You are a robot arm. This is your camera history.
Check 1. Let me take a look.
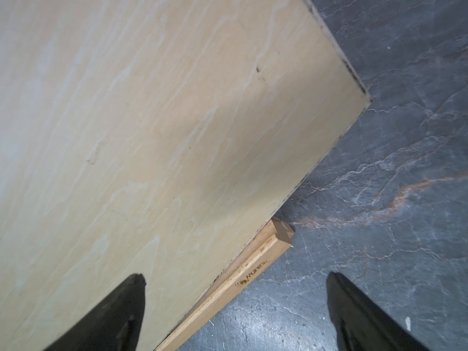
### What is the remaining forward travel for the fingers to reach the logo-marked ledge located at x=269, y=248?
~0.058 meters.

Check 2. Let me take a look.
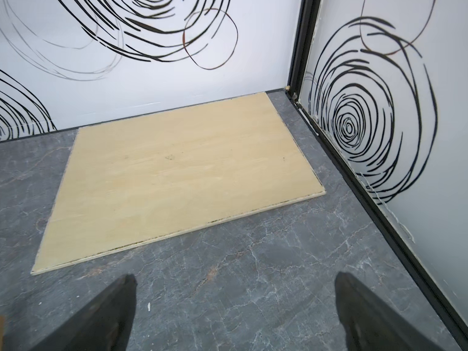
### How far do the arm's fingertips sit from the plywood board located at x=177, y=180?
~0.295 meters.

